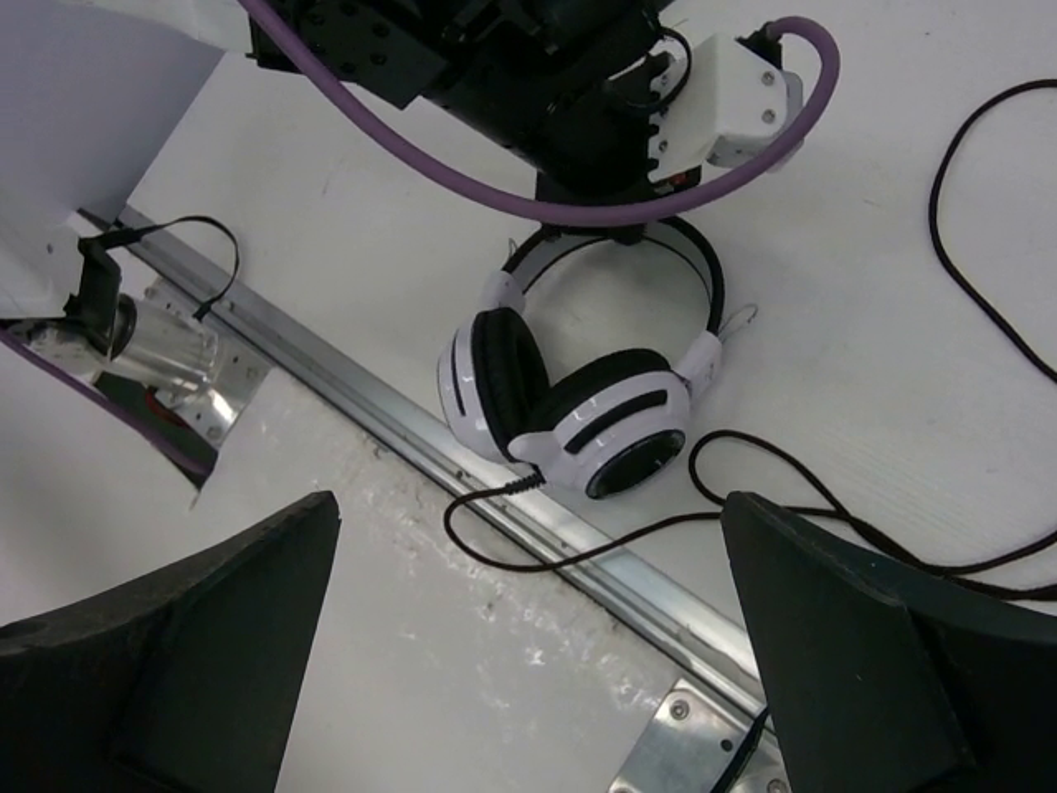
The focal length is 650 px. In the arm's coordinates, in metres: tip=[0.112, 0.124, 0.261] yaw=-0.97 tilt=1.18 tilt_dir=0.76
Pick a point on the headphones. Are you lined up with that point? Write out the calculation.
Headphones: pixel (568, 405)
Spot straight below the gripper: (701, 565)
Error right in the image ~ -0.051 m
Error up in the image ~ 0.082 m
Image right, in the arm's axes = (cos(yaw), sin(yaw)) = (cos(-0.97), sin(-0.97)) = (0.565, -0.825)
Image up, in the arm's axes = (-sin(yaw), cos(yaw)) = (0.825, 0.565)
Move = error right * image right + error up * image up = -0.051 * (0.565, -0.825) + 0.082 * (0.825, 0.565) = (0.039, 0.088) m
Goal = tip + move = (0.112, 0.124) + (0.039, 0.088) = (0.151, 0.212) m
Distance to move = sqrt(0.039**2 + 0.088**2) = 0.096 m
Lined up (within 0.02 m)? 0.096 >= 0.02, so no
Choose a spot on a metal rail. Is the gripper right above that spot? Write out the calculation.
Metal rail: pixel (331, 389)
Spot straight below the gripper: (701, 565)
Error right in the image ~ -0.286 m
Error up in the image ~ 0.151 m
Image right, in the arm's axes = (cos(yaw), sin(yaw)) = (cos(-0.97), sin(-0.97)) = (0.565, -0.825)
Image up, in the arm's axes = (-sin(yaw), cos(yaw)) = (0.825, 0.565)
Move = error right * image right + error up * image up = -0.286 * (0.565, -0.825) + 0.151 * (0.825, 0.565) = (-0.037, 0.321) m
Goal = tip + move = (0.112, 0.124) + (-0.037, 0.321) = (0.075, 0.445) m
Distance to move = sqrt((-0.037)**2 + 0.321**2) = 0.323 m
Lined up (within 0.02 m)? 0.323 >= 0.02, so no
